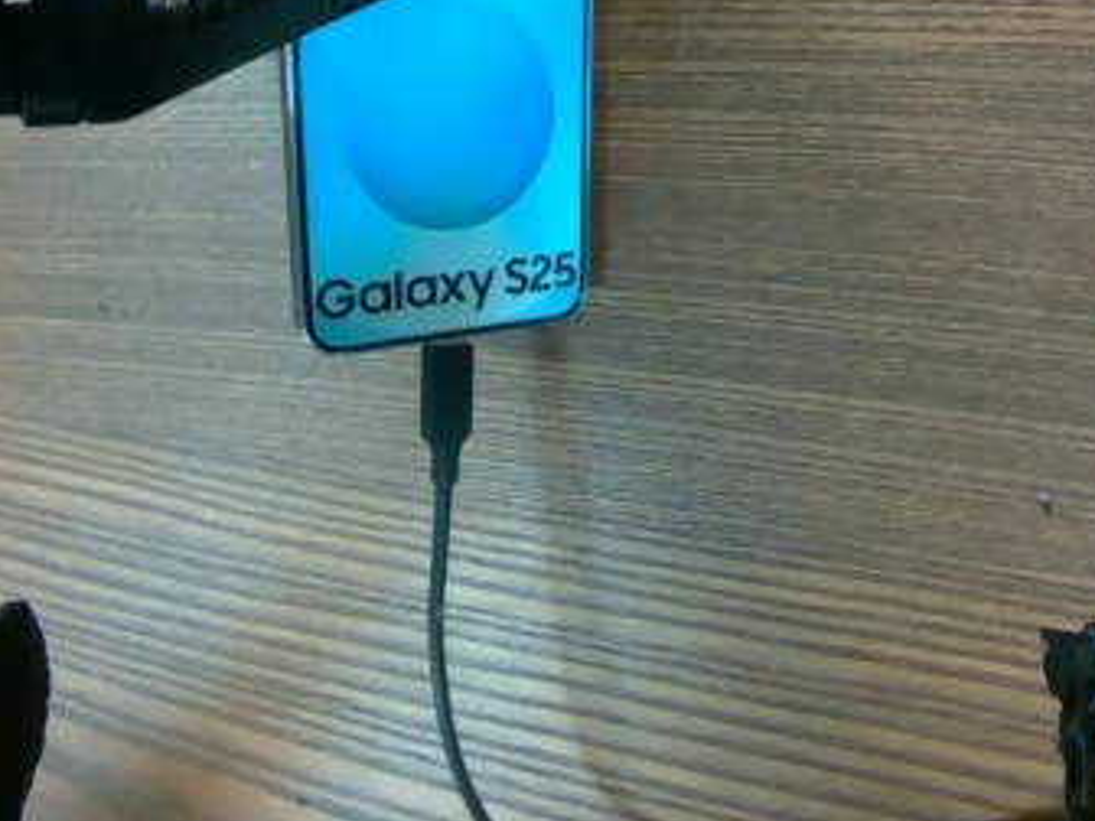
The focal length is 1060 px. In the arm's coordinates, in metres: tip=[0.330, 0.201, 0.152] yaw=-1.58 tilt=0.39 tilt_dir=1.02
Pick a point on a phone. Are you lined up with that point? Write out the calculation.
Phone: pixel (441, 96)
Spot straight below the gripper: (795, 281)
Offset right in the picture ≈ -0.071 m
Offset up in the picture ≈ 0.043 m
Picture right, in the arm's axes = (cos(yaw), sin(yaw)) = (cos(-1.58), sin(-1.58)) = (-0.009, -1.000)
Picture up, in the arm's axes = (-sin(yaw), cos(yaw)) = (1.000, -0.009)
Move = offset right × picture right + offset up × picture up = -0.071 × (-0.009, -1.000) + 0.043 × (1.000, -0.009) = (0.044, 0.071) m
New position = tip + move = (0.330, 0.201) + (0.044, 0.071) = (0.374, 0.272) m
Length of the move = √(0.044² + 0.071²) = 0.084 m
Lined up (within 0.02 m)? 0.084 ≥ 0.02, so no
